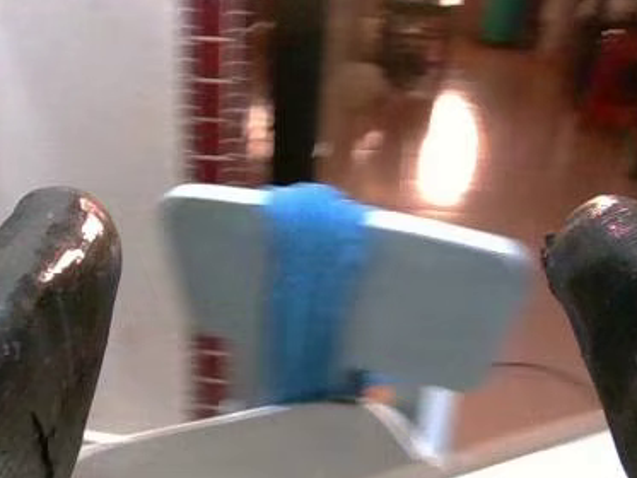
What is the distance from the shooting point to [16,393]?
6.4 centimetres

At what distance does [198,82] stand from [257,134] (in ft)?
0.320

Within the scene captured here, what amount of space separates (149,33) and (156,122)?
0.373ft

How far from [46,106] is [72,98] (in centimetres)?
3.7

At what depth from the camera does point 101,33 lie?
84.8 cm

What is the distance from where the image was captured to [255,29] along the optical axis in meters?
0.832

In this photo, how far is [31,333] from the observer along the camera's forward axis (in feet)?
0.221

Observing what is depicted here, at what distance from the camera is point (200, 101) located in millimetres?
862

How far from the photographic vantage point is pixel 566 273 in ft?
0.323

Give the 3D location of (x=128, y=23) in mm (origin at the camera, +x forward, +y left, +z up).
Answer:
(843, 238, 271)

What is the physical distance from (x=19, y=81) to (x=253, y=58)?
12.13 inches

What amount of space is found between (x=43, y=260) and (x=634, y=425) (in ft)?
0.234

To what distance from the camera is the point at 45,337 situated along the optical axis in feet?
0.229

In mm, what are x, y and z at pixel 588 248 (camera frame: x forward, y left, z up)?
(93, -36, -1)

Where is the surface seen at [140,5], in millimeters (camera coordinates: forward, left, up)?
(834, 221, 289)

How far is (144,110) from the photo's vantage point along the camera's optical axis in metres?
0.884

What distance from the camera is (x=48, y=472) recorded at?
72 millimetres
